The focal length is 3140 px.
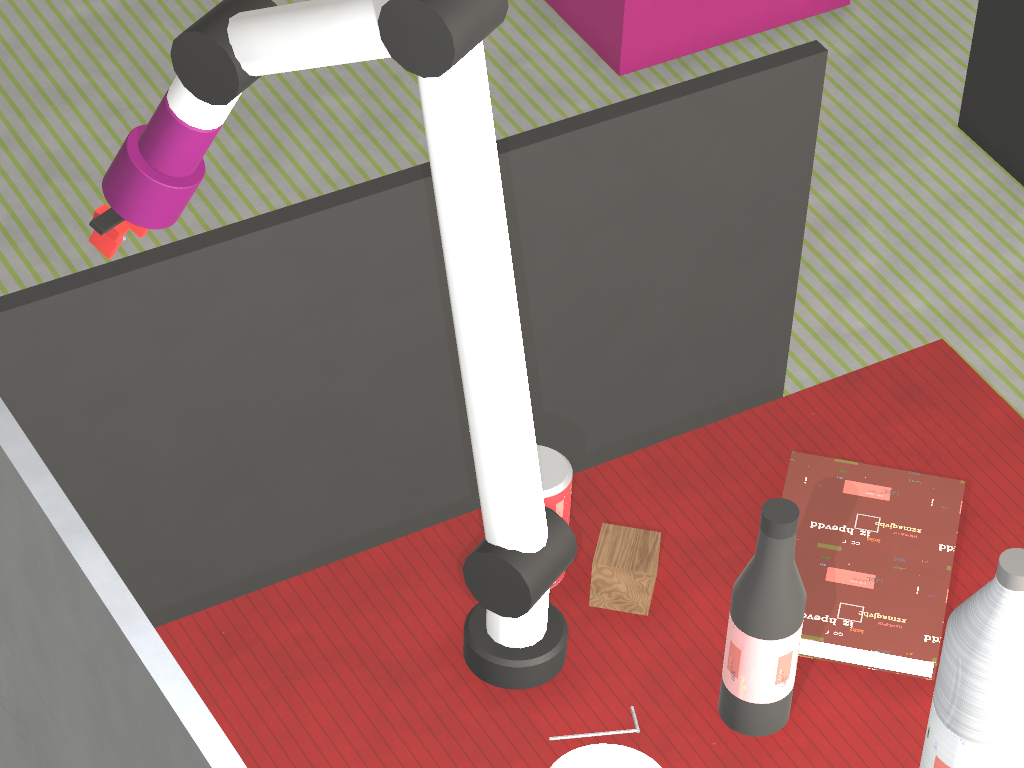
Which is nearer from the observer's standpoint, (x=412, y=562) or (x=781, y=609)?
(x=781, y=609)

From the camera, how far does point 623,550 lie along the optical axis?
2.691 meters

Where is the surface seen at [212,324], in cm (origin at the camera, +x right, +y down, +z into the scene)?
(-27.1, -5.4, 284.0)

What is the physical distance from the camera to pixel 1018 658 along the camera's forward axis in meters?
2.343

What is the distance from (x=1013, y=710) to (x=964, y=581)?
0.389 m

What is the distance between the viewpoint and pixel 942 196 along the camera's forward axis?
4491 mm

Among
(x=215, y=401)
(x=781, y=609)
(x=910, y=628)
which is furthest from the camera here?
(x=215, y=401)

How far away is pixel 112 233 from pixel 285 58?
266 millimetres

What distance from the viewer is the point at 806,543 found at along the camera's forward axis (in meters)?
2.748

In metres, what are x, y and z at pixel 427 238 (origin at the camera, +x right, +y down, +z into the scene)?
(-0.079, -0.135, 2.915)

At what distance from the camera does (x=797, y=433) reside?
288.9cm

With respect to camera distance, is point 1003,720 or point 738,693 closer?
point 1003,720

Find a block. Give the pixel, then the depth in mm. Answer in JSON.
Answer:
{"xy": [624, 569], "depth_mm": 2674}

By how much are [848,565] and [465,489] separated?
1.817 feet

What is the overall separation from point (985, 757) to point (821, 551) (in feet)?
1.231

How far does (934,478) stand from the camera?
2.817 m

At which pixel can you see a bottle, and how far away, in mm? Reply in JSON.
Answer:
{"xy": [764, 629], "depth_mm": 2521}

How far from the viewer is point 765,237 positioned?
3165mm

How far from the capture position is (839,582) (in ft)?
8.902
